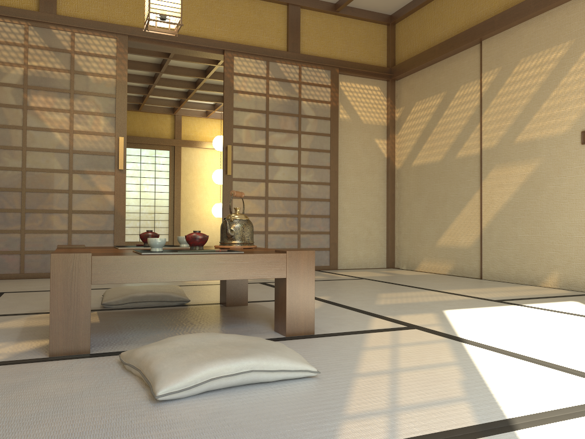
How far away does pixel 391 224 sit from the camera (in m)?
5.96

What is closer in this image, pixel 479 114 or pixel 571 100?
pixel 571 100

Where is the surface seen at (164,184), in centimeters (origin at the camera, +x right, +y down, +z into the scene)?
(-274, -74, 1082)

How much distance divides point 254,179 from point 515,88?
8.46ft

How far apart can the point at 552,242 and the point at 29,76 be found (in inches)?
182

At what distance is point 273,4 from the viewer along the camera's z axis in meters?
5.48

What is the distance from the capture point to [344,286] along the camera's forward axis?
12.9ft

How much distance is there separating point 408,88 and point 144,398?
5234 mm

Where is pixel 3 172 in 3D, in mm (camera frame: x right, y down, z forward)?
(-2482, -399, 4345)

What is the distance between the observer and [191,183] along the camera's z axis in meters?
11.0

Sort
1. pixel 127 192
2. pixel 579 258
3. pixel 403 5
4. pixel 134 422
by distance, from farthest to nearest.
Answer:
pixel 127 192 → pixel 403 5 → pixel 579 258 → pixel 134 422

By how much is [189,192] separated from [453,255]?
7.12m

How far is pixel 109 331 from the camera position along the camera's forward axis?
214 cm

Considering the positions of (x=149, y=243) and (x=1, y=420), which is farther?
(x=149, y=243)

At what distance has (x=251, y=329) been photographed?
7.26 feet

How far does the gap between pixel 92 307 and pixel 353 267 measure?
3532 millimetres

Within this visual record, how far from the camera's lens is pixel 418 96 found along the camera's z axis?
223 inches

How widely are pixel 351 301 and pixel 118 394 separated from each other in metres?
1.95

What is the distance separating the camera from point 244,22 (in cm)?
534

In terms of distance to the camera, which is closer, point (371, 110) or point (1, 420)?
point (1, 420)

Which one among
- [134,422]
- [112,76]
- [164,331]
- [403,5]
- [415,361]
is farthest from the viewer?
[403,5]

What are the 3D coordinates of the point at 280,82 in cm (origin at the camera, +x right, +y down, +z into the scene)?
(-12, -146, 540)

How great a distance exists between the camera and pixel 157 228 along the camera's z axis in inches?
423
